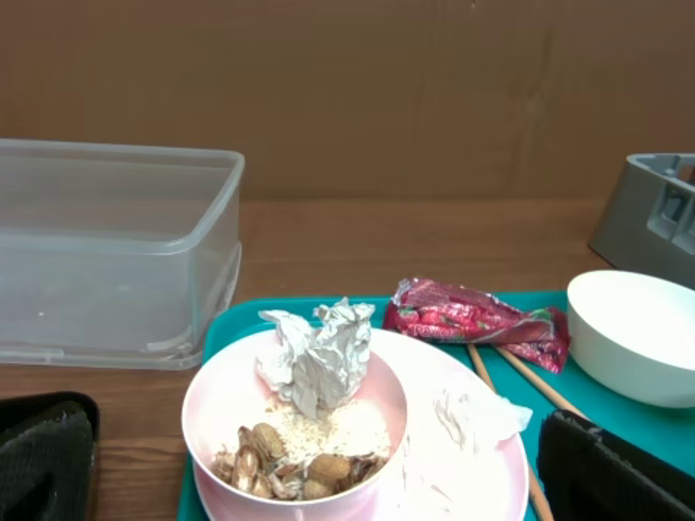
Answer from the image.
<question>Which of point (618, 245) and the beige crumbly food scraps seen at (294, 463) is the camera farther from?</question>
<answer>point (618, 245)</answer>
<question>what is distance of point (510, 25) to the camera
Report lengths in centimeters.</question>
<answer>54.6 cm</answer>
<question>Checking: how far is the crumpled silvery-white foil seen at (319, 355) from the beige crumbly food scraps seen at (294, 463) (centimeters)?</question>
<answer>5.6 cm</answer>
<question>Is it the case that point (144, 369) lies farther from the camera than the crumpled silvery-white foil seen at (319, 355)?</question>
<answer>yes</answer>
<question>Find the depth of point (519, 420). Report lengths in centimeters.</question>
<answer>27.0 cm</answer>
